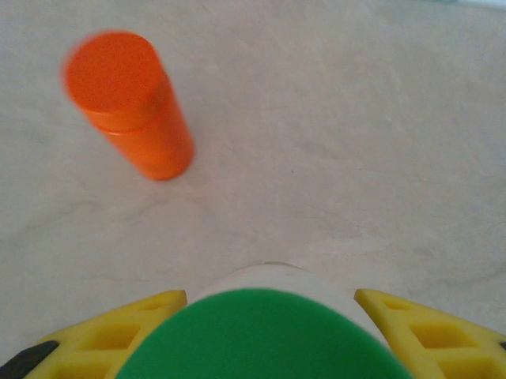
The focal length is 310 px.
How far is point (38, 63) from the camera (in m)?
0.284
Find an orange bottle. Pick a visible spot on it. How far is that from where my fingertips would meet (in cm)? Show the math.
Where the fingertips would meet: pixel (254, 307), depth ~ 9.3 cm
Orange bottle: pixel (115, 76), depth ~ 15.6 cm
Ahead = object depth - fingertip depth = 15.6 - 9.3 = 6.3 cm
Right of the fingertips ~ -6.9 cm
Down from the fingertips ~ -9.2 cm
Straight-line distance = sqrt(ahead**2 + right**2 + down**2) = sqrt(6.3**2 + (-6.9)**2 + (-9.2)**2) = 13.1 cm
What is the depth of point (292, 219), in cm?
24.8
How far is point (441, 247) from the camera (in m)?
0.243
